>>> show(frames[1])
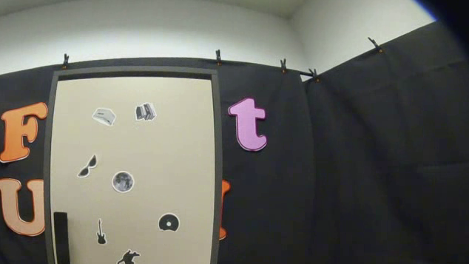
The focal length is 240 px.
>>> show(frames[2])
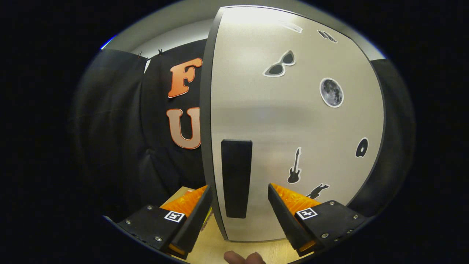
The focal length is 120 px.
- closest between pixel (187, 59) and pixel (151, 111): pixel (187, 59)
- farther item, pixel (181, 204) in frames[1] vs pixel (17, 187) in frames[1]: pixel (17, 187) in frames[1]
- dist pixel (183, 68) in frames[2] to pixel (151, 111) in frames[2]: 42.7 cm
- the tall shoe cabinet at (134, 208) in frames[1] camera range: 28.6 cm
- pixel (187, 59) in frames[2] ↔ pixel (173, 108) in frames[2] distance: 41.5 cm
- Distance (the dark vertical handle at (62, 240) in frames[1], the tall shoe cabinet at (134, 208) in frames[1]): 11.9 cm
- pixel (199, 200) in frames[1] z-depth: 32.5 cm
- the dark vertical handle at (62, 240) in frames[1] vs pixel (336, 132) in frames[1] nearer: the dark vertical handle at (62, 240) in frames[1]
